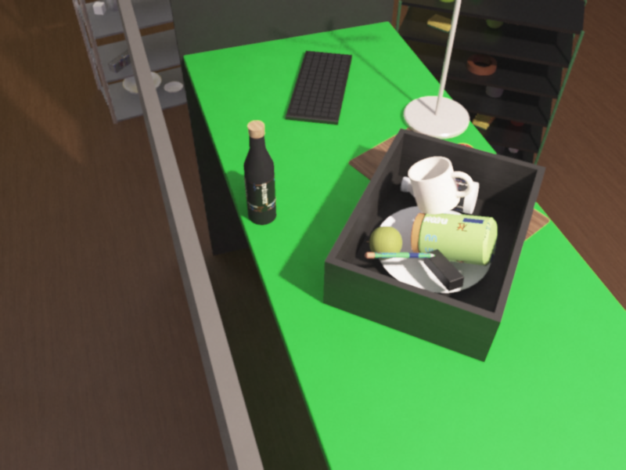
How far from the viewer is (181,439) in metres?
1.834

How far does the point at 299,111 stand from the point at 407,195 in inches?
14.34

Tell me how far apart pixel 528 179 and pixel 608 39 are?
2633 millimetres

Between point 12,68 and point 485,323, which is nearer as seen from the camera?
point 485,323

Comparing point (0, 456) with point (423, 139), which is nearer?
point (423, 139)

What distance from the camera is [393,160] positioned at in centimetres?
126.4

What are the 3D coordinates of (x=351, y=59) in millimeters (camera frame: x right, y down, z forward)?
(104, -474, 1674)

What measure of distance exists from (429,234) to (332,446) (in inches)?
16.37

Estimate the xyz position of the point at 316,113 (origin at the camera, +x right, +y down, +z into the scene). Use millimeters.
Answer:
(9, -292, 1500)

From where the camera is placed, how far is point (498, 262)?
1.203m

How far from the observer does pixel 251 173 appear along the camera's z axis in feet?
3.841

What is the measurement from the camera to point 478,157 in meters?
1.249

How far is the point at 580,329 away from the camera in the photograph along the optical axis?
3.632ft

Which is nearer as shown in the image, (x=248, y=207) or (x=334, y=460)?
(x=334, y=460)

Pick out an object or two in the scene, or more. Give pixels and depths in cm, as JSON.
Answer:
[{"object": "pen", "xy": [397, 255], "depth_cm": 107.7}, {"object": "jar", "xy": [455, 236], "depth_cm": 111.7}]

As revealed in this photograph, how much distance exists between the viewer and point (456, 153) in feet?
4.150

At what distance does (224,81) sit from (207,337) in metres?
1.132

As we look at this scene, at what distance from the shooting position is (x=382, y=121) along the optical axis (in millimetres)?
1509
